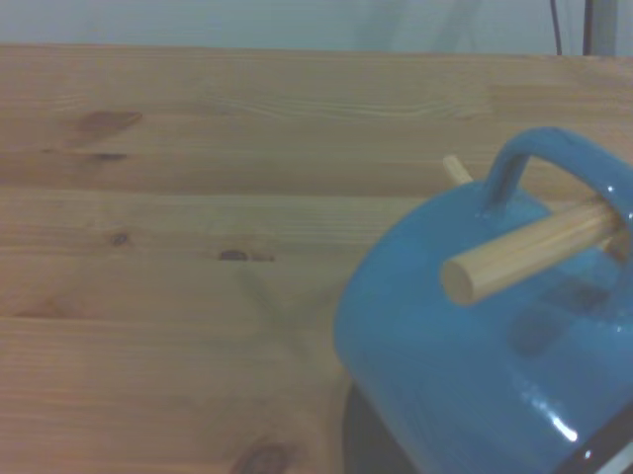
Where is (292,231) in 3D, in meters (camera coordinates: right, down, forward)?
(-0.016, -0.006, 0.420)

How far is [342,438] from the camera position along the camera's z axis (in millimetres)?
334

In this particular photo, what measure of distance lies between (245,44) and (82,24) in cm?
23.0

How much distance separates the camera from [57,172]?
0.451 metres

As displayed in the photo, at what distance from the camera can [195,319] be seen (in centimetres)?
37.8

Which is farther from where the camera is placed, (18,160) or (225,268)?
(18,160)

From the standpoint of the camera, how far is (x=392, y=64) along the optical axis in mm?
525

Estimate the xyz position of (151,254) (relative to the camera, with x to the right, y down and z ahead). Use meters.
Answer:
(-0.109, 0.009, 0.407)

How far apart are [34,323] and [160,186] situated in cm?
12.8

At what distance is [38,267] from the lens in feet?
1.315

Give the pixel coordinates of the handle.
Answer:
[556, 142]

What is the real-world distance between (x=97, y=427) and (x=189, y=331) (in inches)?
2.87

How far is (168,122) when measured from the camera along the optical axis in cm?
48.2

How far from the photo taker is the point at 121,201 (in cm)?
43.4

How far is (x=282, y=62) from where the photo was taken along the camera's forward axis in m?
0.527

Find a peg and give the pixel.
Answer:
(526, 250)

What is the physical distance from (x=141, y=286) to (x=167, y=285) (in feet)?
0.053

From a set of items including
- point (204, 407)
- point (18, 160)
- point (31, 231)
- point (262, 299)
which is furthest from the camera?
point (18, 160)

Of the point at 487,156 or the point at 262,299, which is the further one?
the point at 487,156
